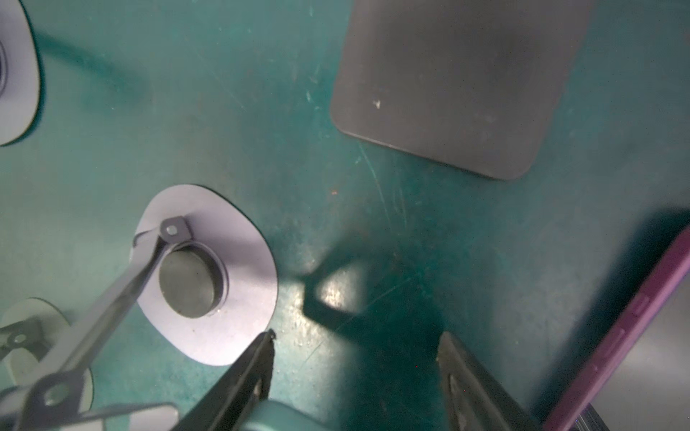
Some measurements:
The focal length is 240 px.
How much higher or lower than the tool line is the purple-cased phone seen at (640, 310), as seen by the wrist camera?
Up by 0.028 m.
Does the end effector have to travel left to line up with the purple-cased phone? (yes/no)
No.
